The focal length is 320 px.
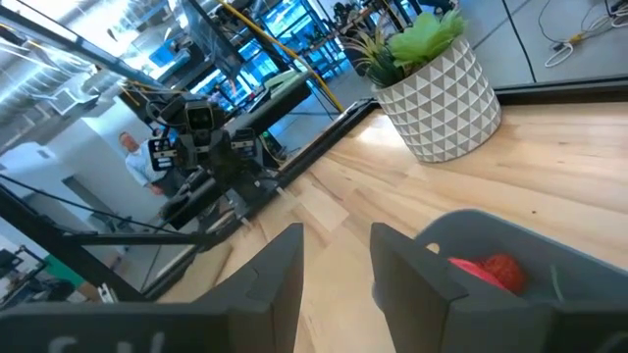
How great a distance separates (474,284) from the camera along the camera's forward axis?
0.210ft

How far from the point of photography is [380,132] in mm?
641

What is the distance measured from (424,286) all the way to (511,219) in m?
0.267

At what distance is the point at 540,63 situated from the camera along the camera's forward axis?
2000 mm

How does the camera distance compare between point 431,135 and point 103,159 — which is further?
point 103,159

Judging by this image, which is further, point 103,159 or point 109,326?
point 103,159

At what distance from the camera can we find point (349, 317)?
31.5 cm

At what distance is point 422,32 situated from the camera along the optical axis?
359mm

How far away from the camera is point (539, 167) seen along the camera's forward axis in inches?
12.22

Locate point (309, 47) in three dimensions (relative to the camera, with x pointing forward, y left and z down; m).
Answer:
(4.750, 0.032, -1.965)

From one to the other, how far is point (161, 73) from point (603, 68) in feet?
15.593

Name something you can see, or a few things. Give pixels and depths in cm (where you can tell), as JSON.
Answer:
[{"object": "tub", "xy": [542, 252], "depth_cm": 19.0}, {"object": "person", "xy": [129, 147]}]

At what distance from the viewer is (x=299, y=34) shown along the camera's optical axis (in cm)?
467.9

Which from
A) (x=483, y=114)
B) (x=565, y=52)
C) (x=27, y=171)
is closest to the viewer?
(x=483, y=114)

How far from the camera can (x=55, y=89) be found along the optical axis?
169.89 inches

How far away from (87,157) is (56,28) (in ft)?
7.141

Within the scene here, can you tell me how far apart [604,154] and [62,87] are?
5629mm

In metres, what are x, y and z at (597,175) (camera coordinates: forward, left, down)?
(0.264, -0.239, -0.003)
